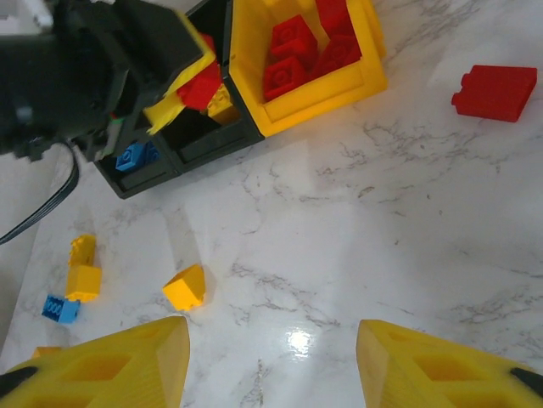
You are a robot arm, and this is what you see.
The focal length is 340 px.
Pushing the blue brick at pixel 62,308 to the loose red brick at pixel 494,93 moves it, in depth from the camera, closer
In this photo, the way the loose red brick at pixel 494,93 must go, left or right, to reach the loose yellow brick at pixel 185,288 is left.
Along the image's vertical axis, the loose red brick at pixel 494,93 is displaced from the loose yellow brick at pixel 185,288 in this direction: up.
